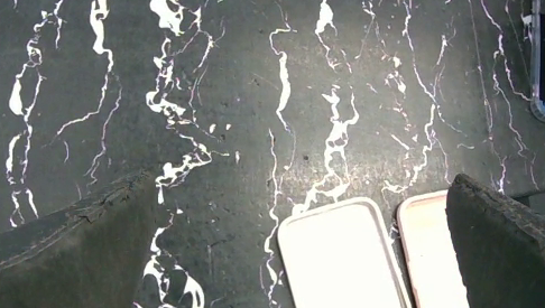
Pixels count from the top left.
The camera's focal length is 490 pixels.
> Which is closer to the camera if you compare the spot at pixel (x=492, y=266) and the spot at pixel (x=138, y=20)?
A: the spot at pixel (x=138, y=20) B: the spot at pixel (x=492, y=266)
B
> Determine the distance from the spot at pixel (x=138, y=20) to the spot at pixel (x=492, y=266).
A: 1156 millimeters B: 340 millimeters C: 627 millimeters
B
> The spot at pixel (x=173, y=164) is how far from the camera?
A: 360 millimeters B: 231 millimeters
A
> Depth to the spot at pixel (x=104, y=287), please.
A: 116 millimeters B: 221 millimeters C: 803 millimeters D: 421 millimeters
A
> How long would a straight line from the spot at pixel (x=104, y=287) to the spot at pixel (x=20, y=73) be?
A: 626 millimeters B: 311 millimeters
B
